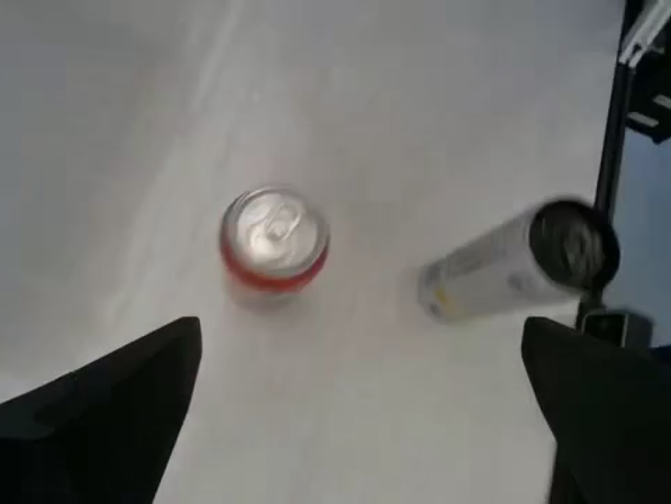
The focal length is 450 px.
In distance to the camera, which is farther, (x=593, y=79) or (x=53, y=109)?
(x=593, y=79)

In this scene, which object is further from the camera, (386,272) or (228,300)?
(386,272)

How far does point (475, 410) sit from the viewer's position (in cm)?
38.1

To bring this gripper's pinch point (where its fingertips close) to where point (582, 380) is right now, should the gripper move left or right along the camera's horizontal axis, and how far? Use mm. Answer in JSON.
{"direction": "right", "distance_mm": 41}

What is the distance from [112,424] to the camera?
0.227 feet

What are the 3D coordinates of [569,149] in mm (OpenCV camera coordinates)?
(236, -104, 467)

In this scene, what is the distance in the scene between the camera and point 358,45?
44.1 cm

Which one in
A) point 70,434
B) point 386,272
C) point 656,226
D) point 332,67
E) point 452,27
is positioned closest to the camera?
point 70,434

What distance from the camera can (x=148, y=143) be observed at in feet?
1.222

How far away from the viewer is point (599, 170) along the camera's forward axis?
0.468 m

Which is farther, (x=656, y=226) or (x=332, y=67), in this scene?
(x=656, y=226)

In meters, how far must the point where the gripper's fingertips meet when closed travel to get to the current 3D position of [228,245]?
0.150

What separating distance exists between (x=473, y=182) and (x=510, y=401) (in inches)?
7.79

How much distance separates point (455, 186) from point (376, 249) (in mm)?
101

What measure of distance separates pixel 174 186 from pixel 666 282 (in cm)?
161.8

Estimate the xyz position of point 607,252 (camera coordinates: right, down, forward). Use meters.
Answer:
(0.150, 0.000, 0.255)

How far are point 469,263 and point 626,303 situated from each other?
1375mm

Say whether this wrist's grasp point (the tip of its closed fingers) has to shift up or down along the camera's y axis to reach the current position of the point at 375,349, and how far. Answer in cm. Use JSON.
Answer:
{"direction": "down", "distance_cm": 6.0}

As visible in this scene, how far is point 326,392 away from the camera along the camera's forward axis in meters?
0.357

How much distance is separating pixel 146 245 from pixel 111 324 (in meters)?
0.065

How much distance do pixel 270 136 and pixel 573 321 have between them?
322 millimetres

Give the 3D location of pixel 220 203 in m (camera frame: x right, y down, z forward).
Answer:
(-0.097, -0.040, 0.374)

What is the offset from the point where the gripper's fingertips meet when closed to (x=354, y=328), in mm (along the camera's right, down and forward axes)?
(10, 43, 265)

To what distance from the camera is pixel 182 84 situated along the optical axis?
1.285ft

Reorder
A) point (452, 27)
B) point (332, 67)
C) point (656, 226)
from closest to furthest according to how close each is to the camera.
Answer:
point (332, 67)
point (452, 27)
point (656, 226)

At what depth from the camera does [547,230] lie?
9.87 inches

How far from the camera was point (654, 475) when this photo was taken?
0.231 feet
